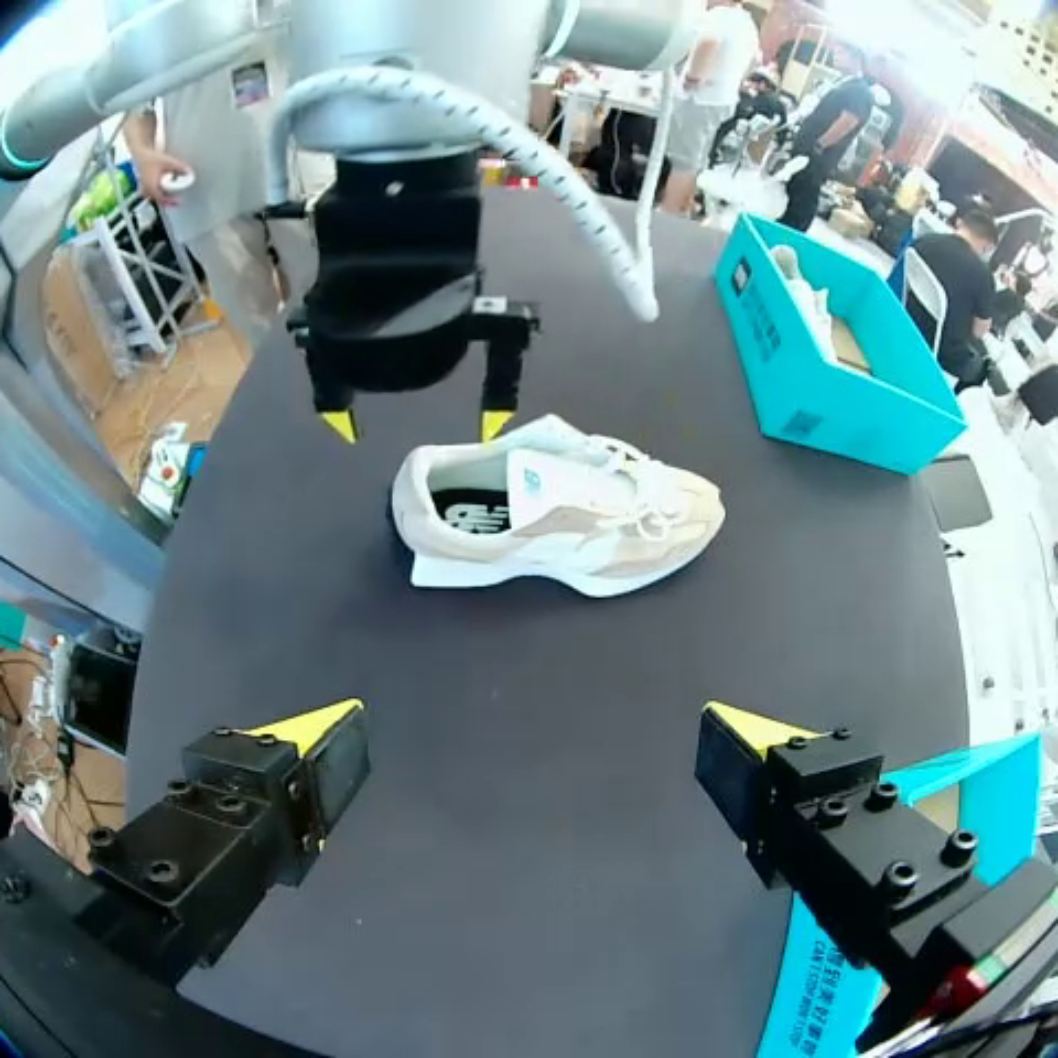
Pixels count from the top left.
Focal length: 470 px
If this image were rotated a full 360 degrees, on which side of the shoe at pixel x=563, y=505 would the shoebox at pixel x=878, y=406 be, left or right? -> right
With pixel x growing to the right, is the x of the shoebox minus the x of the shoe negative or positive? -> positive
